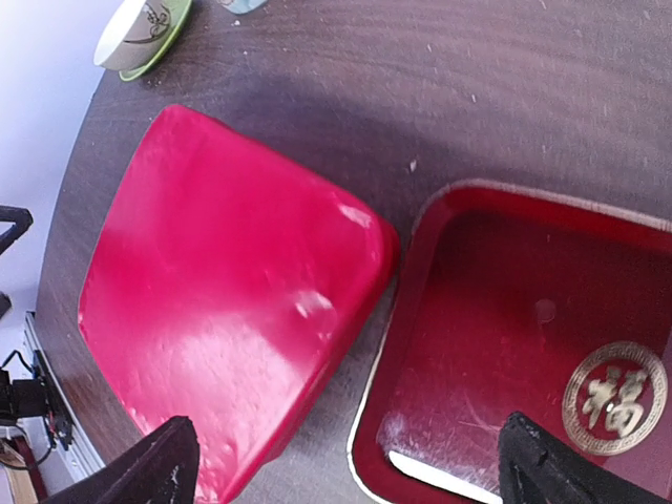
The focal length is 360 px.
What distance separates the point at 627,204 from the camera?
0.443 ft

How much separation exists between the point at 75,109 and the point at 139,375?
0.56 m

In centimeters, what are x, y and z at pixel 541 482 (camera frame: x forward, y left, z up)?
(6.5, -4.9, -5.7)

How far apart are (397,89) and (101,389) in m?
0.42

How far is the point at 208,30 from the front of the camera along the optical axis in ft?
1.04

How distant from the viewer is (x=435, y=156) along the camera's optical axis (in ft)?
0.61

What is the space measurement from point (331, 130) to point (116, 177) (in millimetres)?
295

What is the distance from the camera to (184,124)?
18.3 cm

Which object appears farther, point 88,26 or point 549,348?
point 88,26

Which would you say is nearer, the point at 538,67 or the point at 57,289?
the point at 538,67

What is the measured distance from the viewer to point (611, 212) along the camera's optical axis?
0.400ft

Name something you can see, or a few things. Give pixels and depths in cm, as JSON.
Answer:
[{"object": "box", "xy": [231, 305], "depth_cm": 14.9}, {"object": "dark red tray", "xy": [524, 348], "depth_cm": 15.0}]

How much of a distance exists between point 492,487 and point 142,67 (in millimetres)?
509

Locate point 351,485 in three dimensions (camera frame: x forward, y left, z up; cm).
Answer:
(18.0, -0.6, -14.0)

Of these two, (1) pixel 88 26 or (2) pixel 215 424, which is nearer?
(2) pixel 215 424

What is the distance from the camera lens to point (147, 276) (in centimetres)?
17.7

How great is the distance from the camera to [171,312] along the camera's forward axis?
166 mm

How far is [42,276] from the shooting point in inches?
18.81
